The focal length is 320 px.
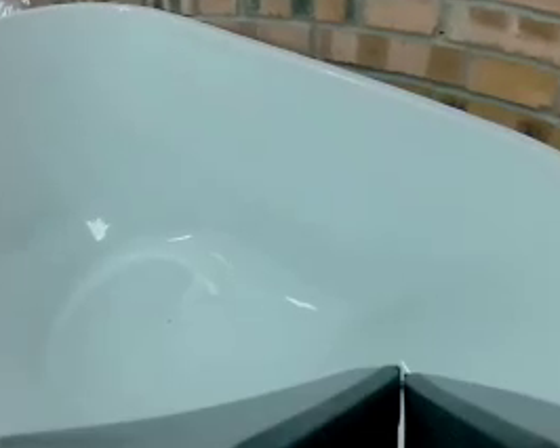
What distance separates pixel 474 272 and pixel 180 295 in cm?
56.6

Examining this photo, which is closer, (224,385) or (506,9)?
(506,9)

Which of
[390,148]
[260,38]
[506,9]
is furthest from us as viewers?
[260,38]

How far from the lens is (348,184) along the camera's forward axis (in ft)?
1.504

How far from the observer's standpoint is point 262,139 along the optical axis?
0.543 m

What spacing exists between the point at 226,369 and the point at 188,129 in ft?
1.490

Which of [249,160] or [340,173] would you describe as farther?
[249,160]

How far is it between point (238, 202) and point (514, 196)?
479 mm

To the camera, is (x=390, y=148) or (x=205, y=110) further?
(x=205, y=110)

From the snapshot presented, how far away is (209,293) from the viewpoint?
2.190 ft

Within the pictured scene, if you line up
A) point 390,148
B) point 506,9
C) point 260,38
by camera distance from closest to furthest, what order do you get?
point 506,9 < point 390,148 < point 260,38

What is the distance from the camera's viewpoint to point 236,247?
67.0 centimetres

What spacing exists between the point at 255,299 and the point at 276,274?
0.065 meters

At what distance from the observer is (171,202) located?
2.445 feet

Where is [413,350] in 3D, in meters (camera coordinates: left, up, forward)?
(-0.200, -0.206, 0.457)

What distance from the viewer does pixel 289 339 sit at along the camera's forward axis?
0.571m

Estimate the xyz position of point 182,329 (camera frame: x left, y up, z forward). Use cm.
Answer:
(19.7, -20.1, 63.8)

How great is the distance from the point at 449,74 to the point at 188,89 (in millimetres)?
486

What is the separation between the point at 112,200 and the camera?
0.809 meters

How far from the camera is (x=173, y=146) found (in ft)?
2.260

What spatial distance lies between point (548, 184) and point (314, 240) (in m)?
0.371

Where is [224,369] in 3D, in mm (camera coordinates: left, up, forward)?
(110, -256, 573)

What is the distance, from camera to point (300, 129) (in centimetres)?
48.3
